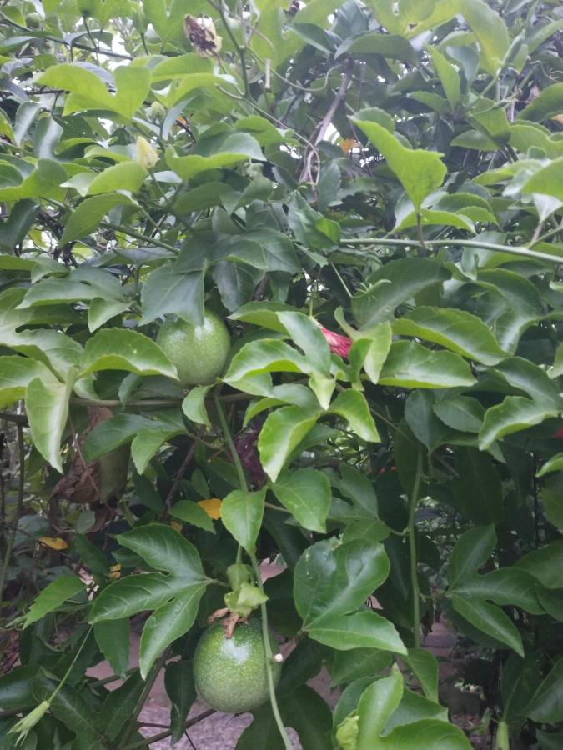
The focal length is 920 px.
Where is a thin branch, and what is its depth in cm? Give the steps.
Pixel: (325, 127)
Edges: (301, 182), (349, 72)
Size in the image = √((349 − 301)² + (182 − 72)²) = 120 px
Real size ≈ 11.8 cm
Distance from the camera = focal length × real size / size in the image = 920 × 11.8 / 120 = 90.5 cm
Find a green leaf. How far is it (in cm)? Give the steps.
Pixel: (155, 590)
Edges: (143, 678), (168, 527)
Size in the image = √((168 − 143)² + (678 − 527)²) = 153 px
Real size ≈ 11.7 cm
Distance from the camera = focal length × real size / size in the image = 920 × 11.7 / 153 = 70.4 cm
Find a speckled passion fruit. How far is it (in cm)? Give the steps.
Pixel: (233, 667)
Edges: (231, 712), (237, 625)
Size in the image = √((237 − 231)² + (712 − 625)²) = 87 px
Real size ≈ 6.6 cm
Distance from the camera = focal length × real size / size in the image = 920 × 6.6 / 87 = 69.8 cm
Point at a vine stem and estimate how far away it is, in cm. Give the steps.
Pixel: (414, 551)
Edges: (415, 647), (419, 451)
Size in the image = √((419 − 415)² + (647 − 451)²) = 196 px
Real size ≈ 16.1 cm
Distance from the camera = focal length × real size / size in the image = 920 × 16.1 / 196 = 75.6 cm
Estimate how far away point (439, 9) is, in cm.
83.6
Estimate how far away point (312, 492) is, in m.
0.65
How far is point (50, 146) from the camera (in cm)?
79.8
